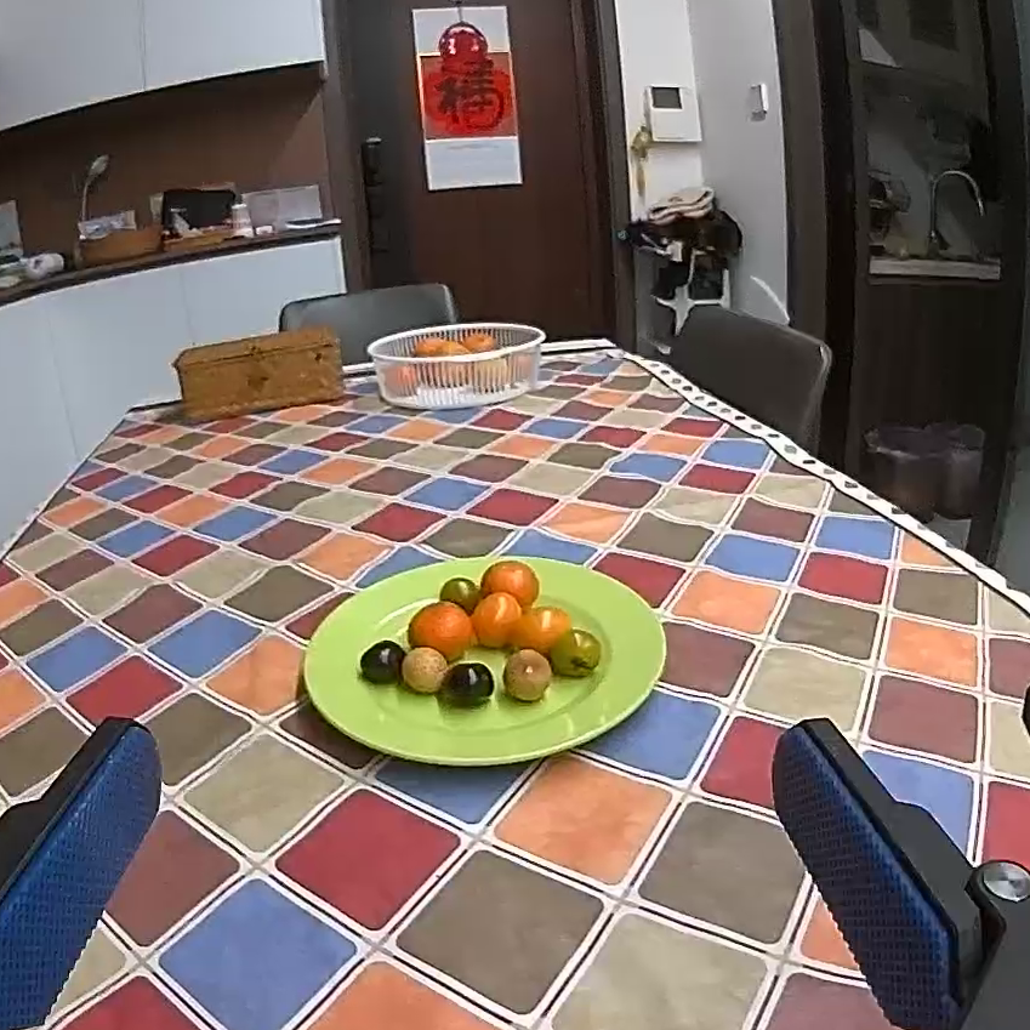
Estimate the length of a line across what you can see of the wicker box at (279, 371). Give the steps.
True size ≈ 25.3 cm
Opposite edges: (179, 387), (340, 362)
Size in pixels = √((340 - 179)² + (387 - 362)²) = 163 px
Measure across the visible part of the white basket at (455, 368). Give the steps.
True size ≈ 23.6 cm
Opposite edges: (376, 373), (540, 357)
Size in pixels = √((540 - 376)² + (373 - 357)²) = 165 px
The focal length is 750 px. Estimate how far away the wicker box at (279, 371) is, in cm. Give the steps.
Distance from the camera = focal length × true size / size in pixels = 750 × 25.3 / 163 = 116.4 cm
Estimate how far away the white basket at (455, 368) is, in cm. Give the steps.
Distance from the camera = focal length × true size / size in pixels = 750 × 23.6 / 165 = 107.3 cm
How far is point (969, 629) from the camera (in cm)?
43.9
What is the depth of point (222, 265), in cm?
199.6
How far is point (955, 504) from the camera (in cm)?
214.0
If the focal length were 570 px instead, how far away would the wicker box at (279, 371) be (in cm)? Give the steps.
Distance from the camera = focal length × true size / size in pixels = 570 × 25.3 / 163 = 88.5 cm
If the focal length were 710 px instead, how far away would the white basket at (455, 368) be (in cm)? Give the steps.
Distance from the camera = focal length × true size / size in pixels = 710 × 23.6 / 165 = 101.6 cm
